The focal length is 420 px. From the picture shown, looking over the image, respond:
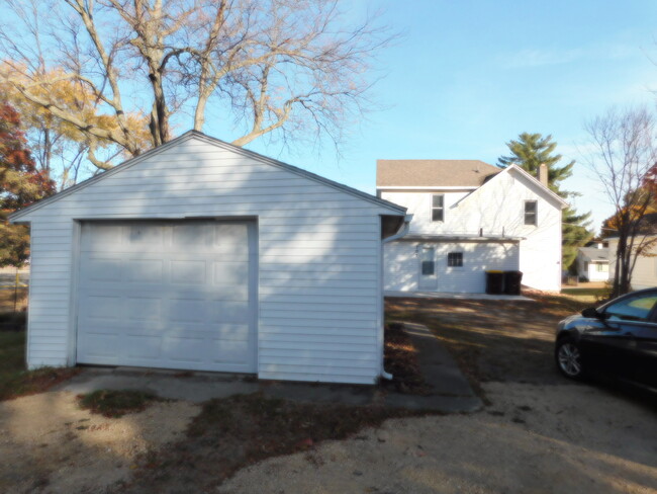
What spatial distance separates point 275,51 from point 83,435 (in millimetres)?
12104

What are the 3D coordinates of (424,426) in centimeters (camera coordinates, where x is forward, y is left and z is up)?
(468, -107, -200)

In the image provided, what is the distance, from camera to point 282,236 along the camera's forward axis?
6219mm

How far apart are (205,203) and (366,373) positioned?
3456mm

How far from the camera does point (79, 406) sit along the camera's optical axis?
5266mm

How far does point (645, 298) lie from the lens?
5434 mm

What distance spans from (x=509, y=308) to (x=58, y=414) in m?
14.6

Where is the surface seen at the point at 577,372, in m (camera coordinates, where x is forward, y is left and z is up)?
(6.21, -3.68, -1.84)

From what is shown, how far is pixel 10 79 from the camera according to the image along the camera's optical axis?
11.6 m

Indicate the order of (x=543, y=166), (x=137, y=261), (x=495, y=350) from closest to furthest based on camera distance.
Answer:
(x=137, y=261), (x=495, y=350), (x=543, y=166)

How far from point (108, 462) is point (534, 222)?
21743mm

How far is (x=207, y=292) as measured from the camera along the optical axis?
649 centimetres

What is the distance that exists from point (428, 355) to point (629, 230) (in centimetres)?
1010

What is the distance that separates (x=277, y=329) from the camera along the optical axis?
20.2ft

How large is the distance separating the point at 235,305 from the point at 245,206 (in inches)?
60.0

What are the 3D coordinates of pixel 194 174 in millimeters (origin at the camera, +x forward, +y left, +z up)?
(6453, 2057, 1110)

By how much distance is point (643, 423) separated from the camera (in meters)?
4.73

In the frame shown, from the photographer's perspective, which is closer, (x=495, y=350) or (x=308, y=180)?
(x=308, y=180)

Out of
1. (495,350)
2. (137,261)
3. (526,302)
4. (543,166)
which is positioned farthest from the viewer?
(543,166)

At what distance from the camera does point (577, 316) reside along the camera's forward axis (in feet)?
21.7

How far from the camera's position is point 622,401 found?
5.42 meters

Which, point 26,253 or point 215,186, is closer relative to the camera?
point 215,186

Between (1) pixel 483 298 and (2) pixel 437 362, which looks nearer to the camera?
(2) pixel 437 362
